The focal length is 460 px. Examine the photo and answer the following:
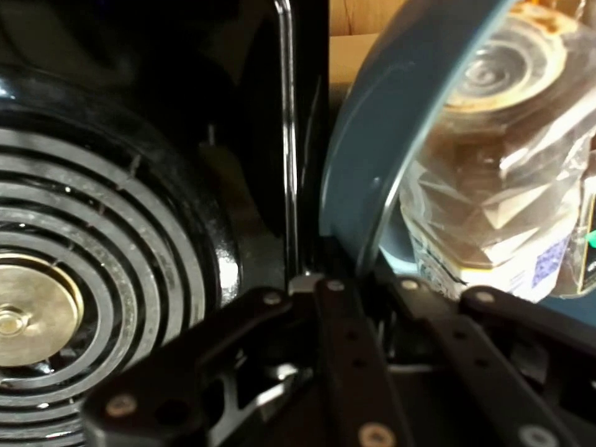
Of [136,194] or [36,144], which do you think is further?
[136,194]

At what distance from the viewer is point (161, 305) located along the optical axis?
237 mm

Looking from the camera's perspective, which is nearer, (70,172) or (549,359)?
(549,359)

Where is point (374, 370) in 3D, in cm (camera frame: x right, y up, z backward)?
(1.4, -2.8, -8.9)

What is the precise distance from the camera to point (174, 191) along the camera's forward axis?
220mm

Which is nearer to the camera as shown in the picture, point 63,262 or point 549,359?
point 549,359

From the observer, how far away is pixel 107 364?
9.46 inches

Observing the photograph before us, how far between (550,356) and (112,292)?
0.19 metres

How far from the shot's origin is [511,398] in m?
0.08

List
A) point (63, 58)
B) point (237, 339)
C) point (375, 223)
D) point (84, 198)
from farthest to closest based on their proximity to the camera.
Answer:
point (84, 198) → point (63, 58) → point (375, 223) → point (237, 339)

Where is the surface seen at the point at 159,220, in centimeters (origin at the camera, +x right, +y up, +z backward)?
(-6.8, 0.1, -22.0)

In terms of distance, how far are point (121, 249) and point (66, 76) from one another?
0.272 feet

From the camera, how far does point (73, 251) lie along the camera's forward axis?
213mm

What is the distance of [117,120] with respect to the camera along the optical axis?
0.654 ft

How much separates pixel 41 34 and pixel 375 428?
0.19 m

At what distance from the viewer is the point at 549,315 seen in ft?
0.39

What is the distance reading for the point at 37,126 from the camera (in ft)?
0.62

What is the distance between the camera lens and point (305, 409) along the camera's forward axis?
0.09 m

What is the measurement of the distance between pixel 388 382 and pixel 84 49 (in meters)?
0.18

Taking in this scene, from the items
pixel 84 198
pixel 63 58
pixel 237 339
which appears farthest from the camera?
pixel 84 198

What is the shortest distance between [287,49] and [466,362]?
0.16 metres

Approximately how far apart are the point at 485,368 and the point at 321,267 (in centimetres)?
7.2

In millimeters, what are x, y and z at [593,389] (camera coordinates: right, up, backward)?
(63, -36, -103)
